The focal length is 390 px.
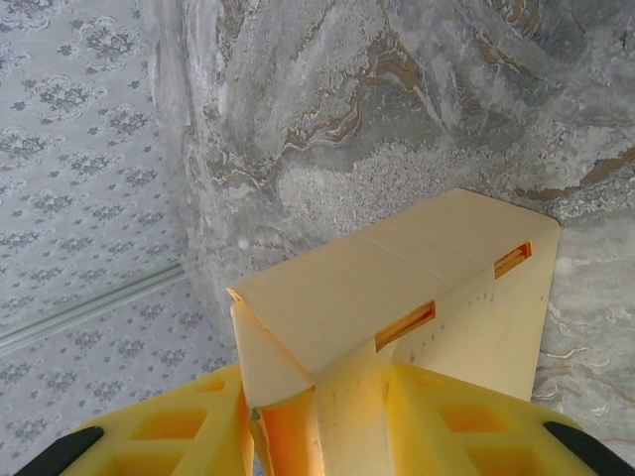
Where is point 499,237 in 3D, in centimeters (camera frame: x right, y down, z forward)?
(5.5, 0.0, 11.7)

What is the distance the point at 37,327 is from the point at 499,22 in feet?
3.026

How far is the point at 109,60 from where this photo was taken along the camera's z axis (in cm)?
45.5

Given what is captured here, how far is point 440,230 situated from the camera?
12.3 centimetres

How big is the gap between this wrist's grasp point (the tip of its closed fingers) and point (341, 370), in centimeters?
1.6

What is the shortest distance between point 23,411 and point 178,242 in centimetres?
40.6

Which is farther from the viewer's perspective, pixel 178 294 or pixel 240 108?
pixel 178 294

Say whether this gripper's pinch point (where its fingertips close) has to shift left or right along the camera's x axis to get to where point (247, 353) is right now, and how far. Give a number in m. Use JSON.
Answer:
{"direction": "left", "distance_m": 0.017}

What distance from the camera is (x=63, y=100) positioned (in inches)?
18.19

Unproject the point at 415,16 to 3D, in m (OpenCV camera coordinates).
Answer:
(0.035, -0.082, 0.141)

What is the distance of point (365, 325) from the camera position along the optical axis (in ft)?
0.286

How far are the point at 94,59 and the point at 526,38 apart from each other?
484 millimetres

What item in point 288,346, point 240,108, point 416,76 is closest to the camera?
point 288,346

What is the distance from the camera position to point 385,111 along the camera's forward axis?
17.2 cm

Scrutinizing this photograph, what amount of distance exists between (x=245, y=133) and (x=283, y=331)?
0.807ft

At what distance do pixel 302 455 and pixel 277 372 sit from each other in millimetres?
19

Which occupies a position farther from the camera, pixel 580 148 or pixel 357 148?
pixel 357 148

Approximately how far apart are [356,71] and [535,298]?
0.121m

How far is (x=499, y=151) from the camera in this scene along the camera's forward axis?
0.439 feet

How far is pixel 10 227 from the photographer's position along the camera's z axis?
565 mm

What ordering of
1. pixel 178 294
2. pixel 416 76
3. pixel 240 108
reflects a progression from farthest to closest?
pixel 178 294 > pixel 240 108 > pixel 416 76

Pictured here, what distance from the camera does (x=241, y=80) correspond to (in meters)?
0.277

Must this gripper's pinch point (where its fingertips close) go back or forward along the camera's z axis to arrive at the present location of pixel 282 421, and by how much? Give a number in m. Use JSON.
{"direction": "back", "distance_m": 0.018}

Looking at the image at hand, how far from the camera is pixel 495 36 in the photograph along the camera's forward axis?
12.0 centimetres

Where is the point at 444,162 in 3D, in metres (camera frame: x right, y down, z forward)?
(0.051, -0.031, 0.155)

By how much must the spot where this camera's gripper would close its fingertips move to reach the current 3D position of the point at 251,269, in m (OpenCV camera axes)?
(-0.075, -0.001, 0.334)

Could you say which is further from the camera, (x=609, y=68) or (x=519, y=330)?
(x=519, y=330)
